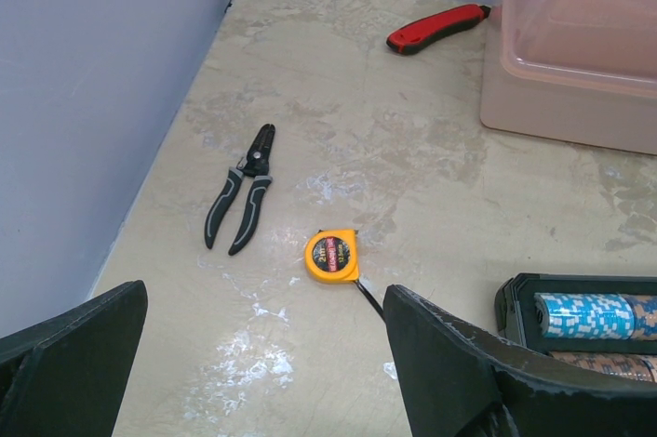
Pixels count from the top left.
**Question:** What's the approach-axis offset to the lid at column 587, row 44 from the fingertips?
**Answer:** 27.1 centimeters forward.

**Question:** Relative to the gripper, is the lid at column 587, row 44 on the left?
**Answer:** no

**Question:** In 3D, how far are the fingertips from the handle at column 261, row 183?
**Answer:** Close to 33.8 centimeters.

